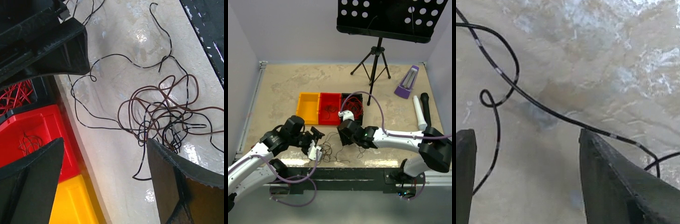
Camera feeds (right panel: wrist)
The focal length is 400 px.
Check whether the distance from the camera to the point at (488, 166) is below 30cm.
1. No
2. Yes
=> 2.
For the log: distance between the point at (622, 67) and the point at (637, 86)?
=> 1.2cm
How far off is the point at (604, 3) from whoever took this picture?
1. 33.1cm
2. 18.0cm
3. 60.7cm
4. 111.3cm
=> 2.
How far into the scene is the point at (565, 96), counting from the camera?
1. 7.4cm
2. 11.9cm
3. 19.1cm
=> 3.
